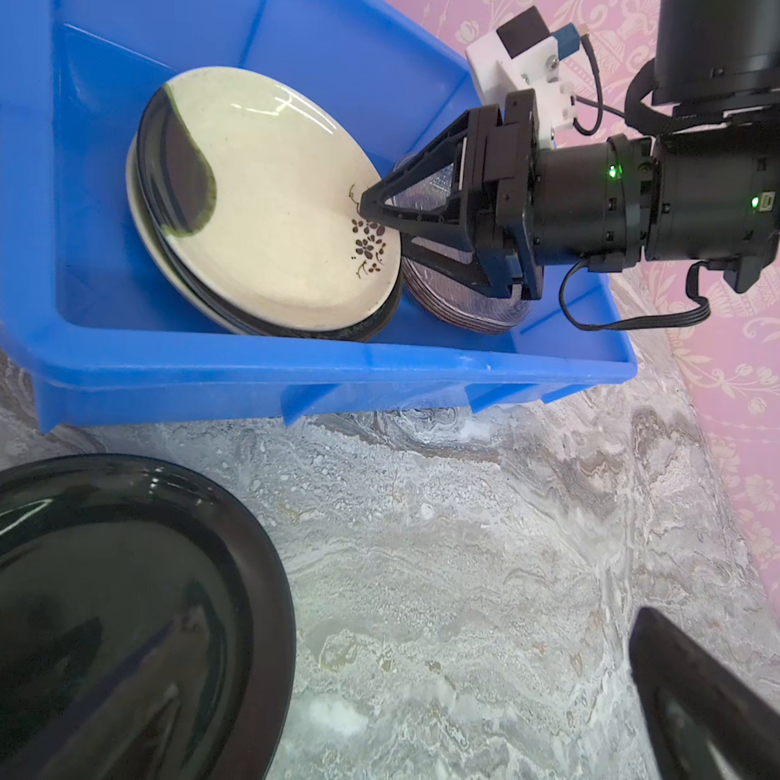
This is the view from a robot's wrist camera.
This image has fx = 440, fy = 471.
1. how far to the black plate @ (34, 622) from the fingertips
Distance from the fingertips to the black plate @ (34, 622): 5.8 inches.
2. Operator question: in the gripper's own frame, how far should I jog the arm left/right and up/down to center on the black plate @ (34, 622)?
It's 5.3 inches to the left and 2.0 inches down.
